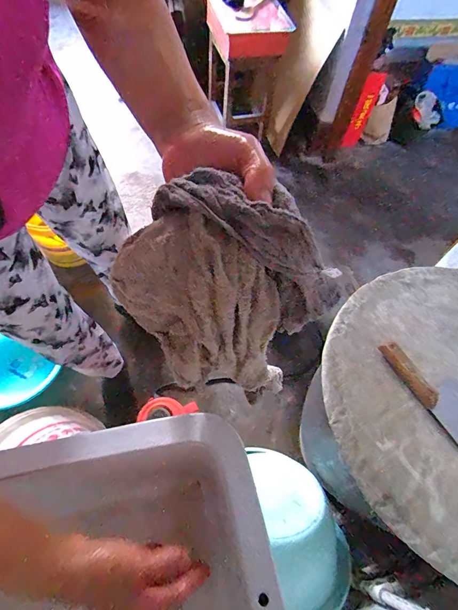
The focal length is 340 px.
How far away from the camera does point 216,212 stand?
0.229 meters

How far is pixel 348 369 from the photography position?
579 mm

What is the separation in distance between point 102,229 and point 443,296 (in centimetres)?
70.6

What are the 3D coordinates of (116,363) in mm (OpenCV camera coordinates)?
(-349, 182, 1049)

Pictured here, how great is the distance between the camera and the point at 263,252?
230 millimetres

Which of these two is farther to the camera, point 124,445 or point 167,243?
point 124,445

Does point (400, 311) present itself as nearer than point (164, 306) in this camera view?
No

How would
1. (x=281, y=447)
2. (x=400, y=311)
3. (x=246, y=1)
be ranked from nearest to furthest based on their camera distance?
(x=400, y=311) < (x=281, y=447) < (x=246, y=1)

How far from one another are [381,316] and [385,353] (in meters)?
0.078

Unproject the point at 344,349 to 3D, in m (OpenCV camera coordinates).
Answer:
(0.203, 0.078, 0.595)

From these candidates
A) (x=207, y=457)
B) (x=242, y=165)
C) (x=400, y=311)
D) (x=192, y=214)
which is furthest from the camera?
(x=400, y=311)

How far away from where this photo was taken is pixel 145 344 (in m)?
1.235

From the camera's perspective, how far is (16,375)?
1.119 meters

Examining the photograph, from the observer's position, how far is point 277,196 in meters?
0.242

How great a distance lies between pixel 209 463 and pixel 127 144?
5.487 ft

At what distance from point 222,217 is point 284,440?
3.288 feet

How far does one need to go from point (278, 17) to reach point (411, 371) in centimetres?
142.2

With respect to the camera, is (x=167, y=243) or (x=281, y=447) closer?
(x=167, y=243)

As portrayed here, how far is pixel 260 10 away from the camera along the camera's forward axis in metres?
1.314

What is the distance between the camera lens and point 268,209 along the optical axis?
0.721 ft

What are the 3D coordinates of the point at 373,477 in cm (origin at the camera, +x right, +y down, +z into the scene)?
(21.3, 25.4, 50.0)

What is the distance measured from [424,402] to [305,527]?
1.307 feet

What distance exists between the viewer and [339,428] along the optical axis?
0.538m
